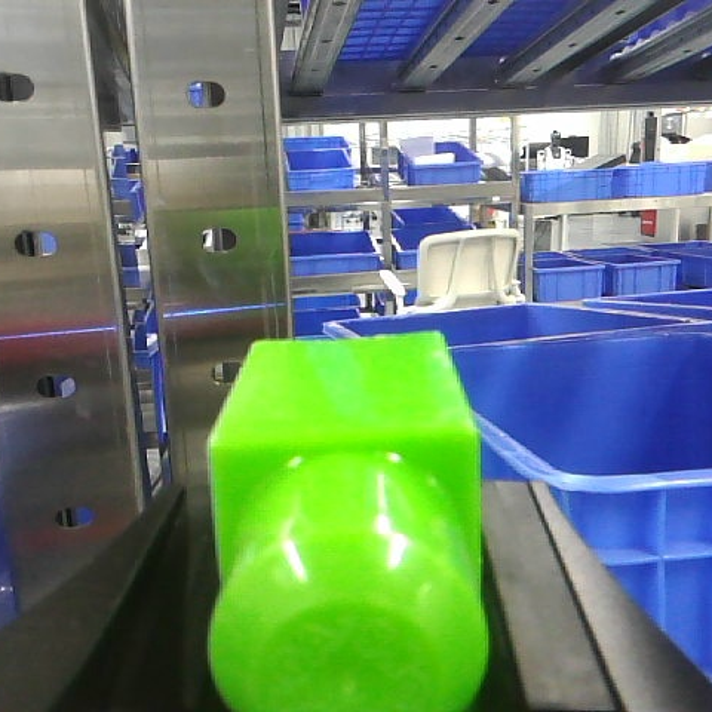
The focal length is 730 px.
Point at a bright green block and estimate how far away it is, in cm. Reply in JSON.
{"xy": [347, 430], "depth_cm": 8.6}
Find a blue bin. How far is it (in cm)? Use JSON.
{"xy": [657, 447], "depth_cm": 68.8}
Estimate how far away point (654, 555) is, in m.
0.267
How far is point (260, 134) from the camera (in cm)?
24.9
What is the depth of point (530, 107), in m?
1.032
